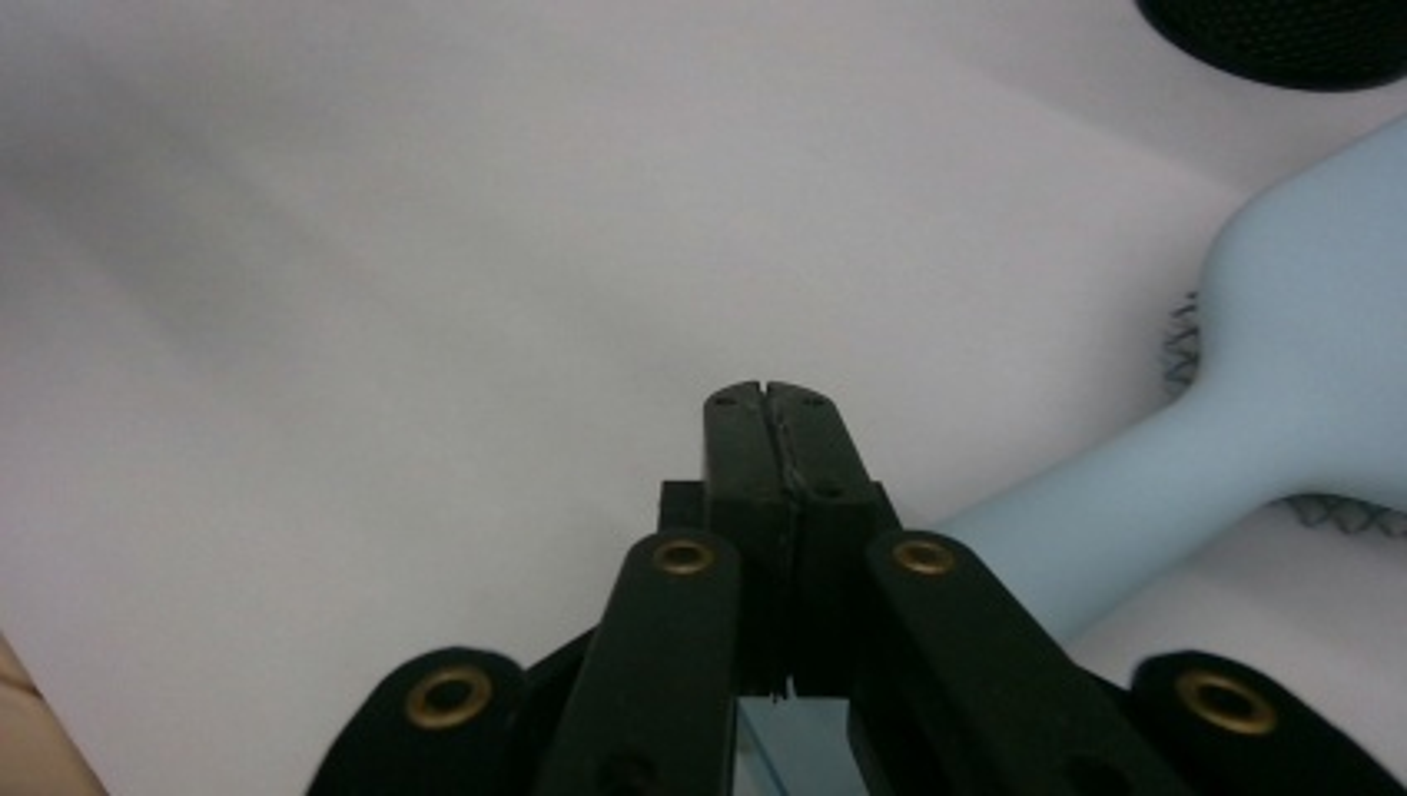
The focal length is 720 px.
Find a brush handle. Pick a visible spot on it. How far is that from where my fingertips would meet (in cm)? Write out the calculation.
Where the fingertips would meet: at (759, 438), depth: about 11.2 cm
Brush handle: at (1076, 535), depth: about 11.6 cm
Ahead = object depth - fingertip depth = 11.6 - 11.2 = 0.4 cm
Right of the fingertips: about 5.2 cm
Down from the fingertips: about 1.6 cm
Total distance = sqrt(ahead^2 + right^2 + down^2) = sqrt(0.4^2 + 5.2^2 + 1.6^2) = 5.5 cm
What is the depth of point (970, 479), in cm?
14.3
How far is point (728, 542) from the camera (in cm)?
7.4
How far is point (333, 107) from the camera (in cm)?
20.4
